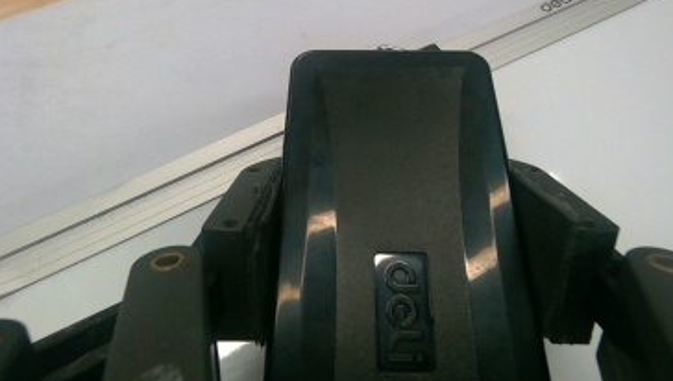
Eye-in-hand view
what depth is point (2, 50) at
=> about 16.4 cm
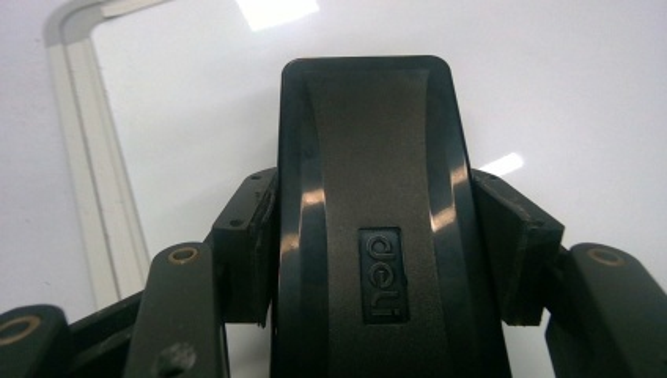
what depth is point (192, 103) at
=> about 13.5 cm
